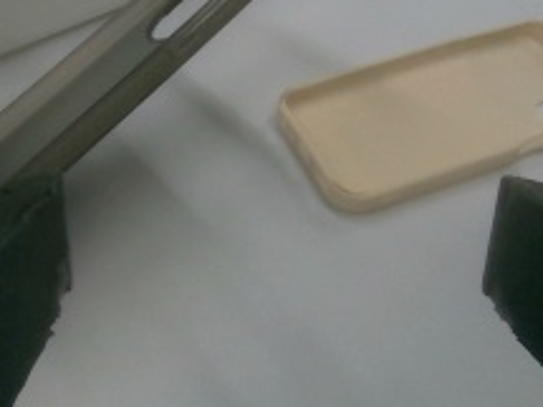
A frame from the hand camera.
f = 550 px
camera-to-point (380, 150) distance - 27 centimeters
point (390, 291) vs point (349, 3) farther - Point (349, 3)
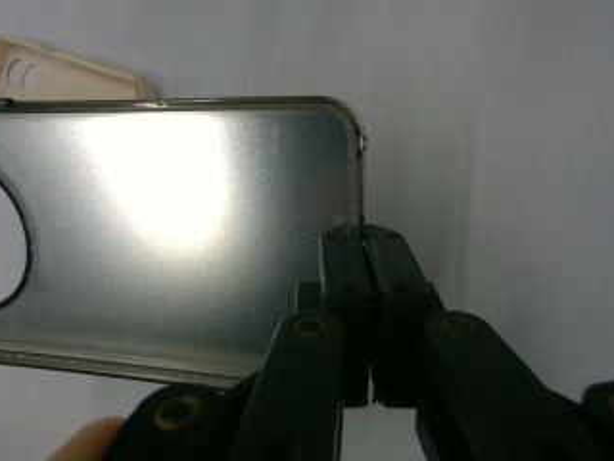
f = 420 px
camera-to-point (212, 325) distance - 11 centimeters
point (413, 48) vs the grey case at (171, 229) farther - Point (413, 48)
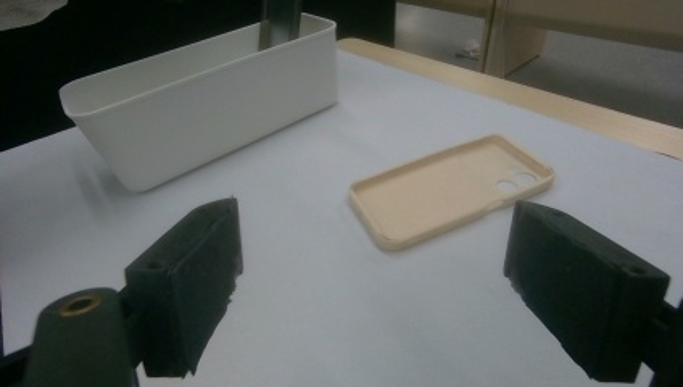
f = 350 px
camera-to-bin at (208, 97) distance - 34 centimeters
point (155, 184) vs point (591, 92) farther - Point (591, 92)
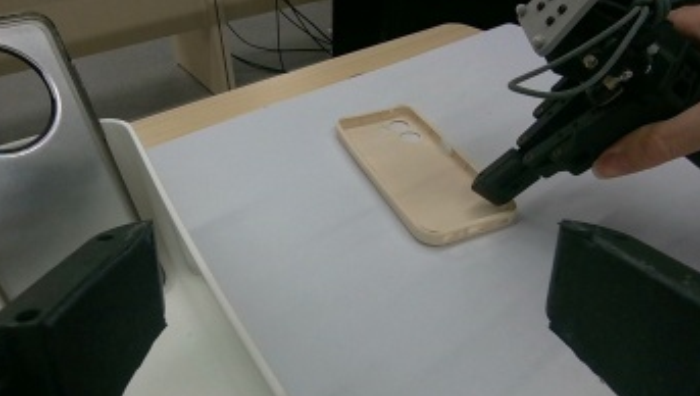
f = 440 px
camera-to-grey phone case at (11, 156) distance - 22 centimeters
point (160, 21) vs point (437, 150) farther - Point (160, 21)
